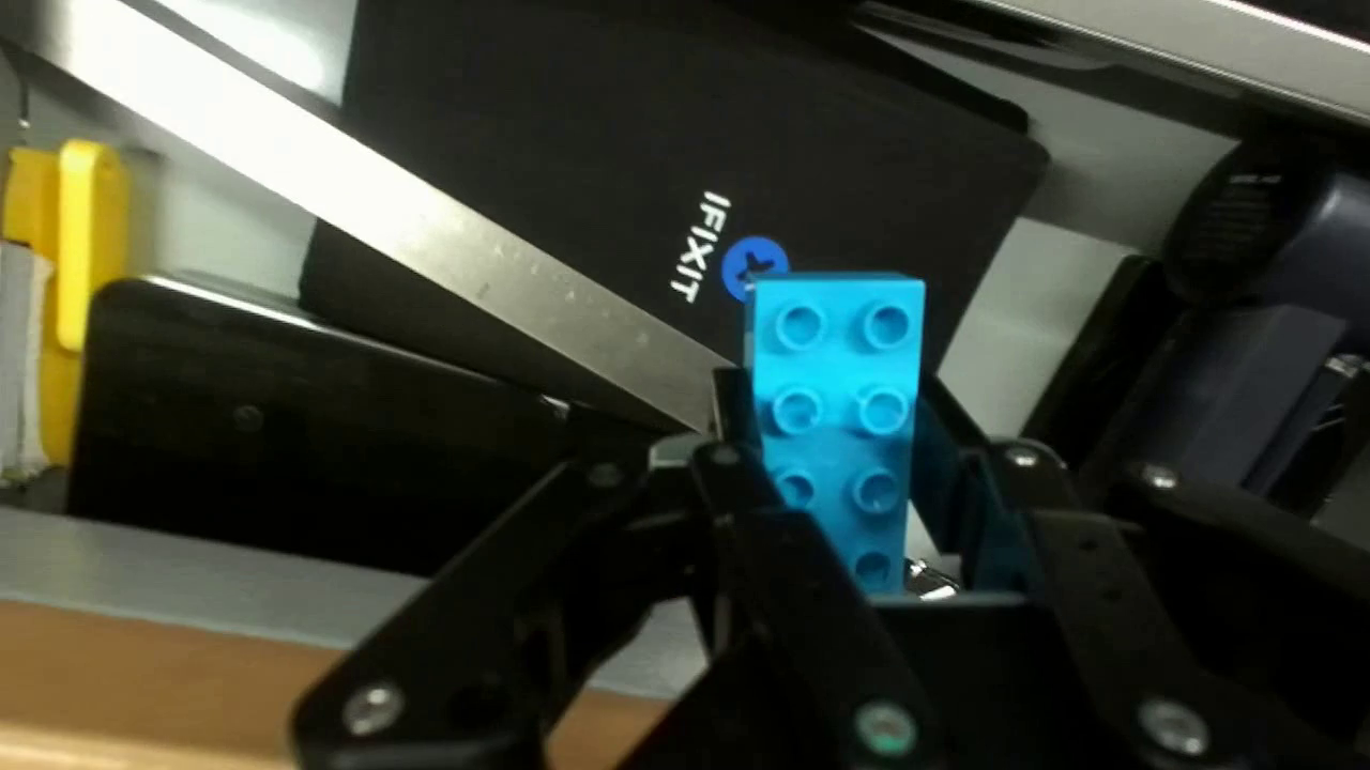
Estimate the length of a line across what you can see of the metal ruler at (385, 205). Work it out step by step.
Actual size ≈ 2.7 cm
Endpoints: (364, 242), (406, 170)
Apparent size = √((406 - 364)² + (242 - 170)²) = 83 px
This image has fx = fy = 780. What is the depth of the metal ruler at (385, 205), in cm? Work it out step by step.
Distance = focal length × actual size / apparent size = 780 × 2.7 / 83 = 25.4 cm
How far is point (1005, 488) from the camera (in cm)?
12.1
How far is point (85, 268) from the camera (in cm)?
24.9
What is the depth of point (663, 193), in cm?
24.8
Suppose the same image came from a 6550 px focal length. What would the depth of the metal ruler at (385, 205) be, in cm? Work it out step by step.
Distance = focal length × actual size / apparent size = 6550 × 2.7 / 83 = 213.1 cm
